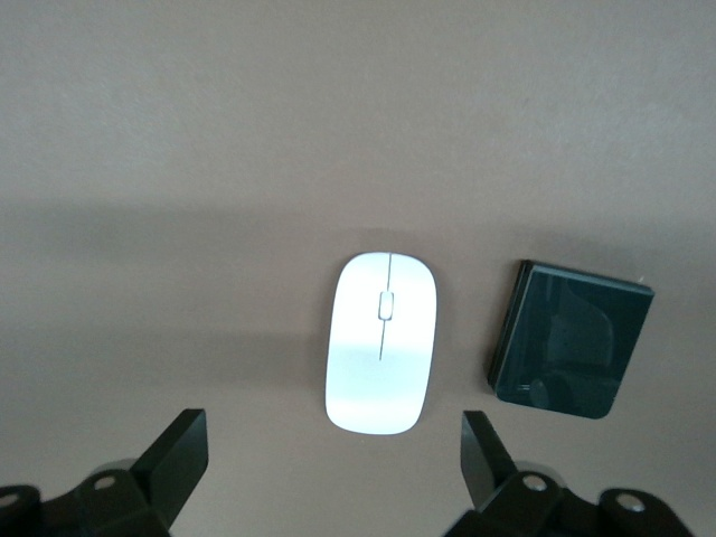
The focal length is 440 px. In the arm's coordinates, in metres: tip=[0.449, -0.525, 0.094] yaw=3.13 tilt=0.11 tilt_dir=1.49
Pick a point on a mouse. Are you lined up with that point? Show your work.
Mouse: pixel (382, 340)
Spot straight below the gripper: (343, 359)
Gap right in the picture ≈ 0.022 m
Gap up in the picture ≈ 0.011 m
Picture right, in the arm's axes = (cos(yaw), sin(yaw)) = (cos(3.13), sin(3.13)) = (-1.000, 0.012)
Picture up, in the arm's axes = (-sin(yaw), cos(yaw)) = (-0.012, -1.000)
Move = gap right × picture right + gap up × picture up = 0.022 × (-1.000, 0.012) + 0.011 × (-0.012, -1.000) = (-0.022, -0.011) m
Goal = tip + move = (0.449, -0.525) + (-0.022, -0.011) = (0.427, -0.536) m
Length of the move = √((-0.022)² + (-0.011)²) = 0.025 m
Lined up (within 0.02 m)? 0.025 ≥ 0.02, so no
